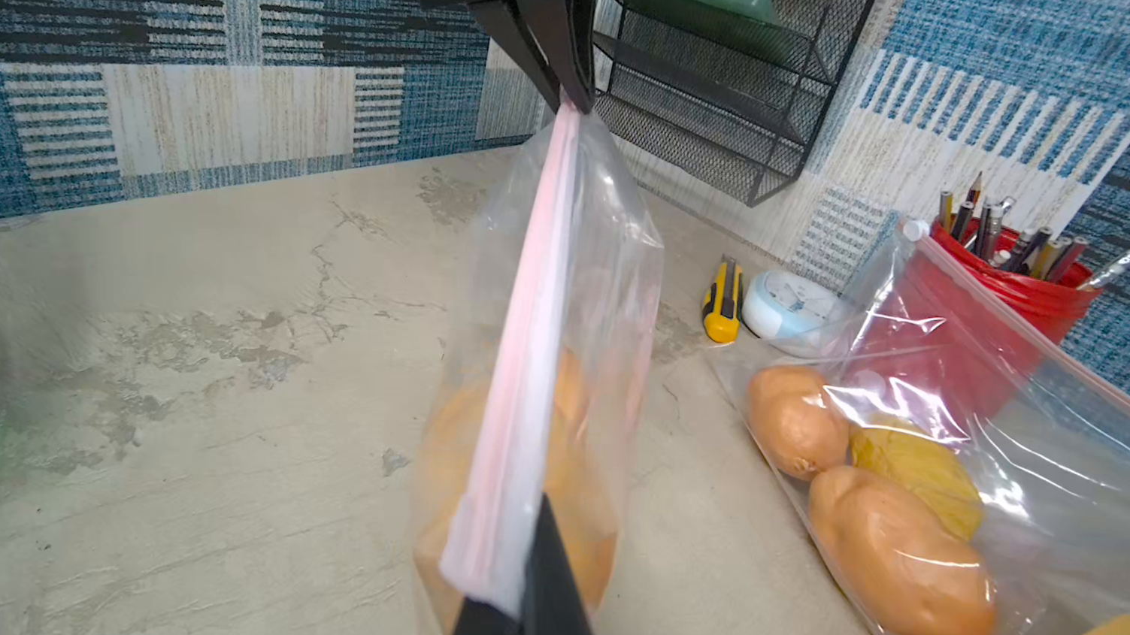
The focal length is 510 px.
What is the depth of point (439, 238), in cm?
53.8
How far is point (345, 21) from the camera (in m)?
0.609
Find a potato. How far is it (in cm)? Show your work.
Pixel: (916, 576)
Opposite edges: (859, 602), (938, 519)
Size in pixels = √((938 − 859)² + (602 − 519)²) = 115 px
Physical size ≈ 6.0 cm
Distance from the camera = focal length × physical size ÷ size in pixels = 510 × 6.0 ÷ 115 = 26.6 cm
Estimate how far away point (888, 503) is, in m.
0.281
